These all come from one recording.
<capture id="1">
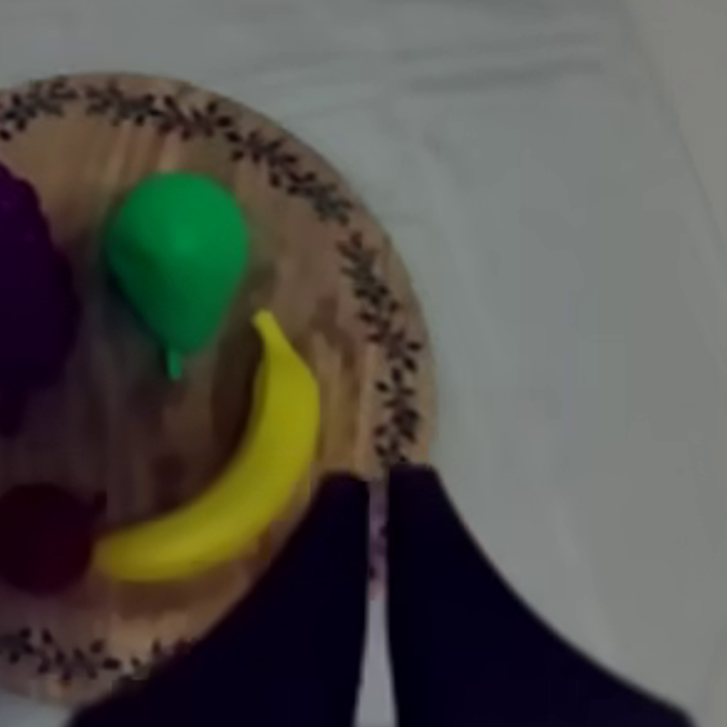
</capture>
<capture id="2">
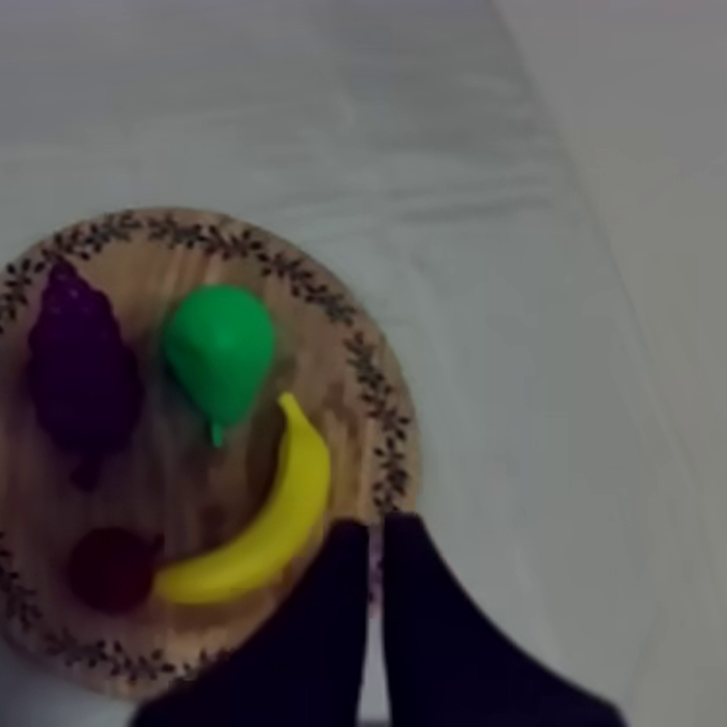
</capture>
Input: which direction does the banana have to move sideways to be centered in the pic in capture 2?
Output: Right.
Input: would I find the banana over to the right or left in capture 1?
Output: Left.
